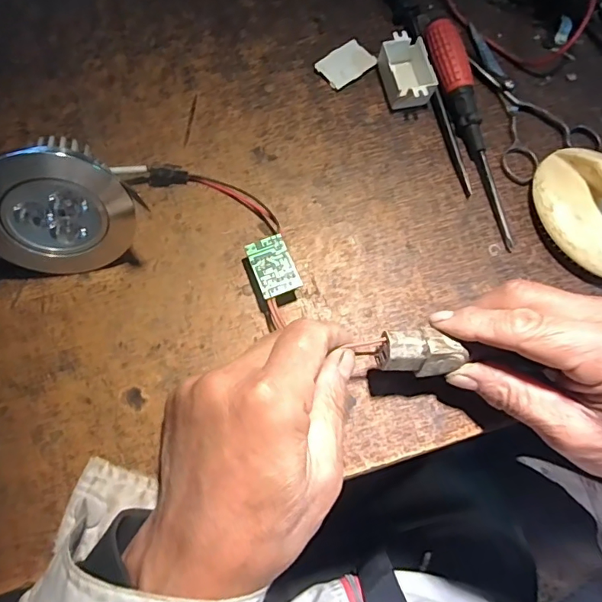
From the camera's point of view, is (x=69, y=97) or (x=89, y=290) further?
(x=69, y=97)

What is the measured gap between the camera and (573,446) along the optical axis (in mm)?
246

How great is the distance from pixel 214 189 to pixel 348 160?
9.2 centimetres

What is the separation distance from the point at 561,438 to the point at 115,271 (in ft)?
0.840

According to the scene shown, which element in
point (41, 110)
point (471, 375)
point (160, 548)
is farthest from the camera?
point (41, 110)

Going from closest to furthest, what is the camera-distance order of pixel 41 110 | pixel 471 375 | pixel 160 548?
pixel 160 548, pixel 471 375, pixel 41 110

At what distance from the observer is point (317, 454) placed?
0.730ft

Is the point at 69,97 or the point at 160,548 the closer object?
the point at 160,548

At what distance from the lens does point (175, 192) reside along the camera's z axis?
0.303 metres

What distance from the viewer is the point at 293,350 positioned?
222 mm

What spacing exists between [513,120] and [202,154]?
0.217 metres

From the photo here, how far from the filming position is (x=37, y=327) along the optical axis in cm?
27.5

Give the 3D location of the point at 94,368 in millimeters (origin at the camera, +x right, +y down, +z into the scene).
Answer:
(-119, 38, 273)

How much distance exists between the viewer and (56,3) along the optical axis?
1.082ft

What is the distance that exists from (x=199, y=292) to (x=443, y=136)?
197mm

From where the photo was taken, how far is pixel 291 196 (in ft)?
1.018

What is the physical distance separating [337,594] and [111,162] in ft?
1.294

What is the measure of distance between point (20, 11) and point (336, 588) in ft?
1.735

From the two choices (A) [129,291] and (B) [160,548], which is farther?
(A) [129,291]

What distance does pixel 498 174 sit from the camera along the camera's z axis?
329mm

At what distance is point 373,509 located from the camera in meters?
0.512

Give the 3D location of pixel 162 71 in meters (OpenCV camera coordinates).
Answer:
(-0.098, -0.163, 0.324)

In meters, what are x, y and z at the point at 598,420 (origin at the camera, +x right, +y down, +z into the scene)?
(0.139, 0.055, 0.241)
